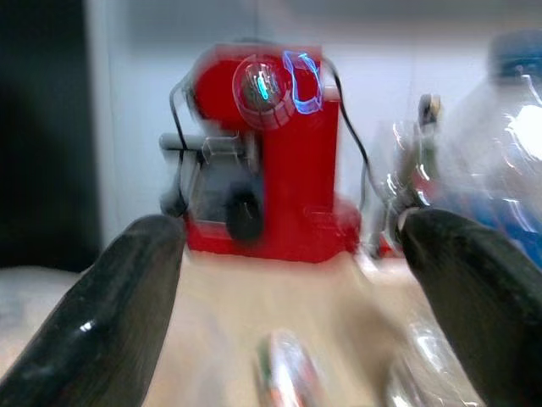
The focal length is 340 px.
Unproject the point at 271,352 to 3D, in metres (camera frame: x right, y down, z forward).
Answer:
(0.001, 0.105, 0.231)

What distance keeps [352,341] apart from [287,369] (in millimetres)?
91

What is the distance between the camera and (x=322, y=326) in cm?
31.0

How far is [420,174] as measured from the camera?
52.7 centimetres

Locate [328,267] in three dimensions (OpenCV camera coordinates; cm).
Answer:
(7.7, 9.2, 44.9)

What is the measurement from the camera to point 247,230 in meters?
0.451

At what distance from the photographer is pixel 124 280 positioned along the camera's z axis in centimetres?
6.3

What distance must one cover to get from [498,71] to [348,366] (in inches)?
8.39

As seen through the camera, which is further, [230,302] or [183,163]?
[183,163]

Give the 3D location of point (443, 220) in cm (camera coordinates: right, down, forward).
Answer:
(4.3, 0.6, 8.4)

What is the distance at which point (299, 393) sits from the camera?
0.697 ft

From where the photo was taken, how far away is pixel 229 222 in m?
0.452

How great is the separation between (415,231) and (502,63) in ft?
0.341

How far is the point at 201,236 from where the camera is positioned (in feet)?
1.528

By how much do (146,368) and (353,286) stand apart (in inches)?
14.57

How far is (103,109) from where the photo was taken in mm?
648

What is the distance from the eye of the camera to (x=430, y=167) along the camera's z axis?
53.4 centimetres

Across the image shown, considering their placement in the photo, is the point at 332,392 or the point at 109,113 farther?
the point at 109,113

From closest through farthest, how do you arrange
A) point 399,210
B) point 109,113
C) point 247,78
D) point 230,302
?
point 230,302
point 247,78
point 399,210
point 109,113

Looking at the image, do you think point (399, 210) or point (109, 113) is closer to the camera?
point (399, 210)

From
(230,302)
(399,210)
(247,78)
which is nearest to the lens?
(230,302)

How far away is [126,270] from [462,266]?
68 millimetres
